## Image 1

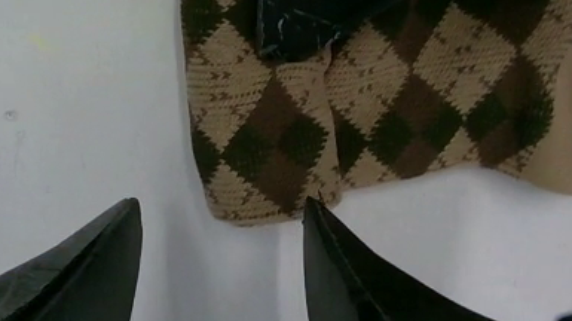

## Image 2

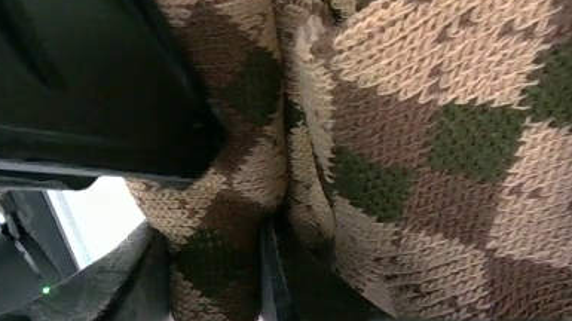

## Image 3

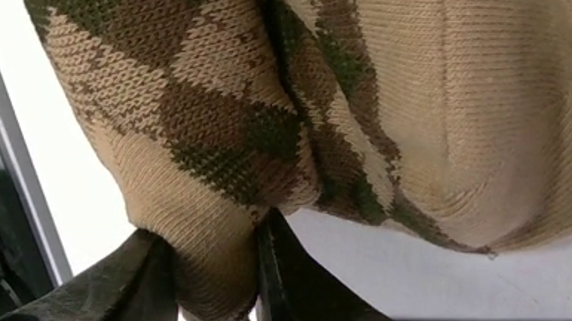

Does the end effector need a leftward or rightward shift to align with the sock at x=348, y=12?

right

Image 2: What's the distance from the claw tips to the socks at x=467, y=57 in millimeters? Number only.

90

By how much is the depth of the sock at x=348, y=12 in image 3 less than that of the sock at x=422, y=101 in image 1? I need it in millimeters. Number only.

84

